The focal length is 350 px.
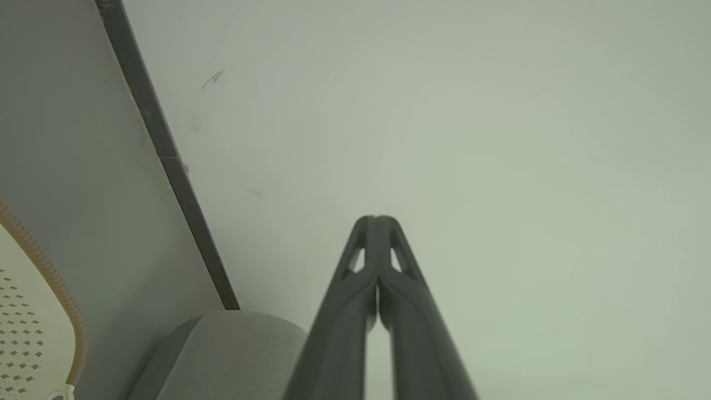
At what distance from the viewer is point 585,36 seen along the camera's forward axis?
1.998ft

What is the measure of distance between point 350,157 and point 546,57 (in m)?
0.447

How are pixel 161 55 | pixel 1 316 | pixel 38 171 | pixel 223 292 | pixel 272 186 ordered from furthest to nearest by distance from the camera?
pixel 223 292 → pixel 272 186 → pixel 161 55 → pixel 38 171 → pixel 1 316

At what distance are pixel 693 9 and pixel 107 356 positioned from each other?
126.5cm

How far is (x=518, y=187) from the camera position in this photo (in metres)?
0.800

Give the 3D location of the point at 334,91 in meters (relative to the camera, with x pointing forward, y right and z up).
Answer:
(0.721, -0.043, 0.223)

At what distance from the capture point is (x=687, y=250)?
82.6 centimetres

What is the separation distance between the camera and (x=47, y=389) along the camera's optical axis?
1.359 feet

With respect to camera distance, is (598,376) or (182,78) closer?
(182,78)

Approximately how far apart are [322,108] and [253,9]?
0.732ft

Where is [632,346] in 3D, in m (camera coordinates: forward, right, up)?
(1.041, 0.845, -0.452)

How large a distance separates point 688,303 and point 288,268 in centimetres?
111.7

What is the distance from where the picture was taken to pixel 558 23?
60.3 centimetres

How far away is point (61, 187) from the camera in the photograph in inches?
23.73

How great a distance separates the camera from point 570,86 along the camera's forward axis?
66.2cm

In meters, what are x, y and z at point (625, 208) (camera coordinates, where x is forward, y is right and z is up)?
(0.798, 0.640, -0.022)

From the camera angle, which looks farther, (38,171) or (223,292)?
(223,292)

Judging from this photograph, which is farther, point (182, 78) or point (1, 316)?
point (182, 78)

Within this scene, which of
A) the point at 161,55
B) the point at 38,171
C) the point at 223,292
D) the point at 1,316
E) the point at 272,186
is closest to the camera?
the point at 1,316

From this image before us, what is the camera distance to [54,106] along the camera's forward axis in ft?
1.904

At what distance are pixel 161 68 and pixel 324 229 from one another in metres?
0.501

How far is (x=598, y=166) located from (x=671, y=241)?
1.043ft

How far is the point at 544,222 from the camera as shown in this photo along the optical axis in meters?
0.843
